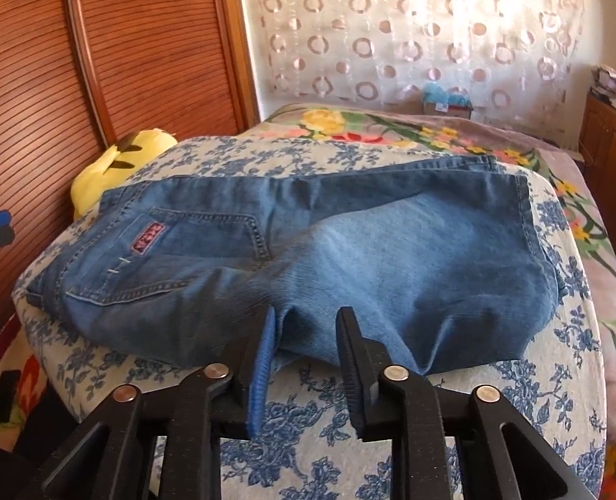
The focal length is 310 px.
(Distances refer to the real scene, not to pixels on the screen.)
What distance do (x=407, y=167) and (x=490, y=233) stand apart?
0.426ft

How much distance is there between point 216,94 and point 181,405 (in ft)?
4.504

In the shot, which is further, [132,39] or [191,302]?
[132,39]

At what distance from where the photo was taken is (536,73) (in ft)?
4.121

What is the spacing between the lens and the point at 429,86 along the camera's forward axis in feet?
5.551

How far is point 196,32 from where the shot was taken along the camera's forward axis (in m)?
0.944

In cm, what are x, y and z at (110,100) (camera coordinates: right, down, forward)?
(-62.5, -46.3, 73.1)

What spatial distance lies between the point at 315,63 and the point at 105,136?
5.397ft

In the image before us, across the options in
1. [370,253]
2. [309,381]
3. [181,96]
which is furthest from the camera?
[181,96]

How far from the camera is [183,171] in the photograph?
459 mm

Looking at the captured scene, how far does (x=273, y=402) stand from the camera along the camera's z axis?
0.184 m

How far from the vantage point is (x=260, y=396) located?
0.251 ft

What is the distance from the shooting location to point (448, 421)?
0.065 metres

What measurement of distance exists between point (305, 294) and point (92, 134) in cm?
97.9

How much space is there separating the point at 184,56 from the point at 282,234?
3.545 feet

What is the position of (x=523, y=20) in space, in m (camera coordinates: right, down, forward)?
(1.308, -1.344, 1.082)

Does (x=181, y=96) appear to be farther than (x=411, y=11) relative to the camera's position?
No

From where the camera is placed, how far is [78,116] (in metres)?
0.674

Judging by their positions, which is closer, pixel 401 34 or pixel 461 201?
pixel 461 201

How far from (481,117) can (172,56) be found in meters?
1.821

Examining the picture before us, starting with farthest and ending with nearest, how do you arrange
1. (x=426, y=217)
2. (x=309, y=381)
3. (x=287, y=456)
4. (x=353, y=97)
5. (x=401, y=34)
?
(x=353, y=97), (x=401, y=34), (x=426, y=217), (x=309, y=381), (x=287, y=456)

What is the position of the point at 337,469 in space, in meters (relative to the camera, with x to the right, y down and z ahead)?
(0.018, 0.130, 0.146)

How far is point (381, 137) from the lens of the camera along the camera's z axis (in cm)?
113.9
